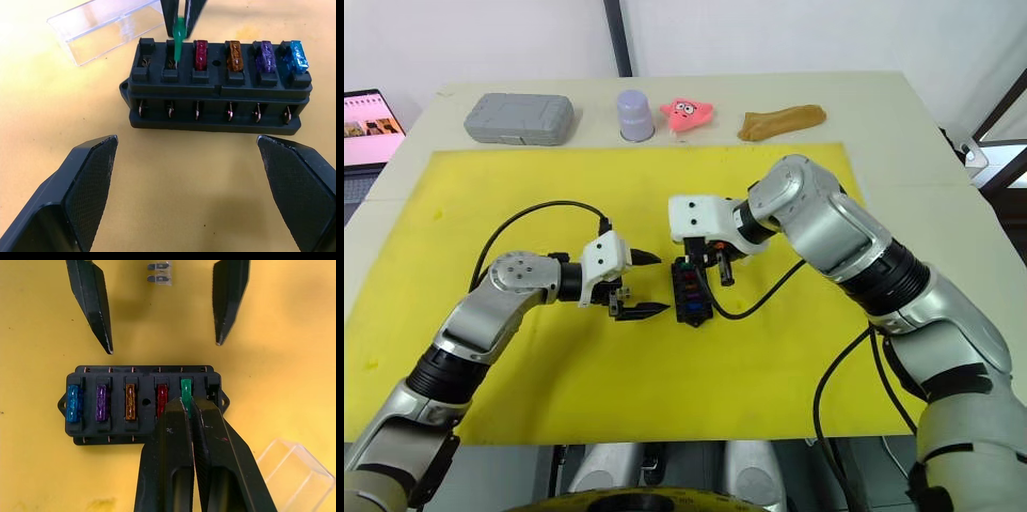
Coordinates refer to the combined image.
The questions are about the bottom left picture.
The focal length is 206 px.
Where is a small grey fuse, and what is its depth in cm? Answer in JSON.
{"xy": [159, 273], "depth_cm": 15.4}
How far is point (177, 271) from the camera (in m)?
0.157
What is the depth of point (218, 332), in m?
0.133
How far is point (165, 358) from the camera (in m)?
0.149
